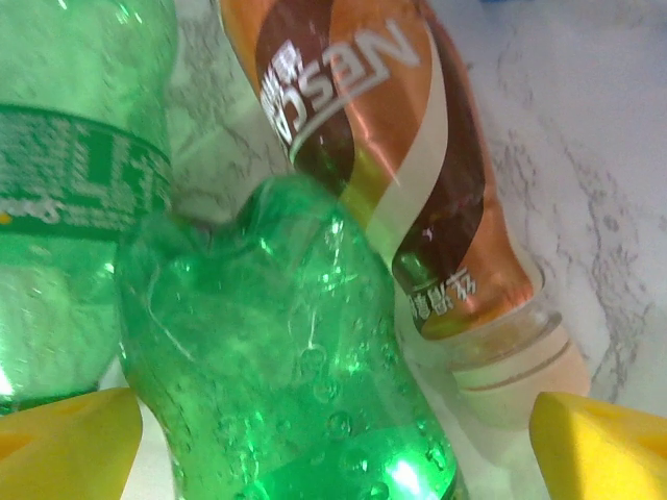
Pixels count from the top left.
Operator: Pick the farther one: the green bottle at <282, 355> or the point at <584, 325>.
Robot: the point at <584, 325>
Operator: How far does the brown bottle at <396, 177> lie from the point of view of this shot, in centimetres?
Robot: 9.4 centimetres.
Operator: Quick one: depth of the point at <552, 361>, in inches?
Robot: The point at <552, 361> sits about 3.8 inches away.
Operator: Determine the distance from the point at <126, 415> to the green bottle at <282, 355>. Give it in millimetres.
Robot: approx 38 millimetres
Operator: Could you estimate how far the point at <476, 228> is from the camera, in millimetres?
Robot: I'd say 97 millimetres.
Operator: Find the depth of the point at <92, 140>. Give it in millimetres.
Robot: Close to 102 millimetres.
